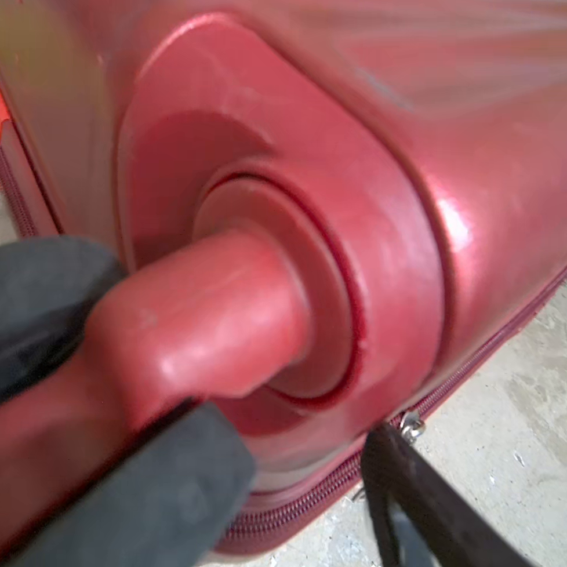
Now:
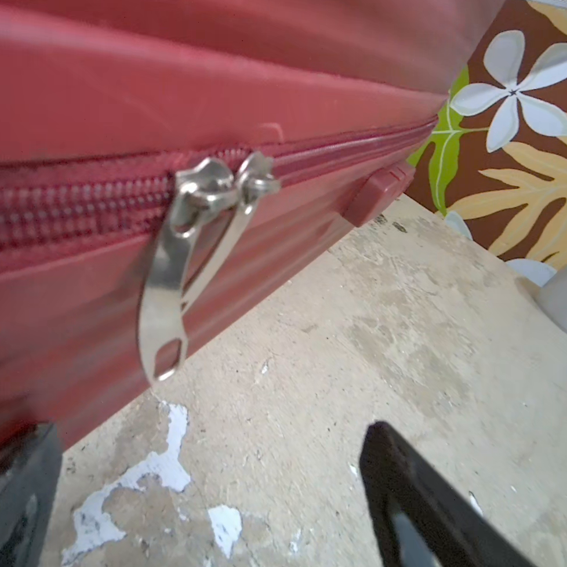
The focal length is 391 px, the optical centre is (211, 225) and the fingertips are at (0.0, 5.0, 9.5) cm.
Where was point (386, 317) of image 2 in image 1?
[544, 379]
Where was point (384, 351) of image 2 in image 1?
[536, 406]
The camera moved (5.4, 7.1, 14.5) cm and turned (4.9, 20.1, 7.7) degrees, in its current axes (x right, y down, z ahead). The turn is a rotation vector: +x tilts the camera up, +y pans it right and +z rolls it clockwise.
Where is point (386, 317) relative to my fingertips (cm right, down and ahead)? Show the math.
In image 1: (544, 379)
Lens distortion: small, but non-square pixels can throw off triangulation
Depth by eye ≈ 30.4 cm
Right of the camera ≈ 13.6 cm
Down from the camera ≈ 6.8 cm
From the fingertips = (right, down, depth) − fingertips = (13.6, 6.8, 30.4) − (0.0, 5.0, 9.5) = (13.6, 1.8, 20.9) cm
Would the fingertips close on that exact spot? no
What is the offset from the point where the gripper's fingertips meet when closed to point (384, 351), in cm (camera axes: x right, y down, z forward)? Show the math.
In image 1: (536, 406)
Lens distortion: small, but non-square pixels can throw off triangulation
Depth by eye ≈ 27.2 cm
Right of the camera ≈ 12.1 cm
Down from the camera ≈ 8.2 cm
From the fingertips = (right, down, depth) − fingertips = (12.1, 8.2, 27.2) − (0.0, 5.0, 9.5) = (12.1, 3.2, 17.7) cm
Would the fingertips close on that exact spot? no
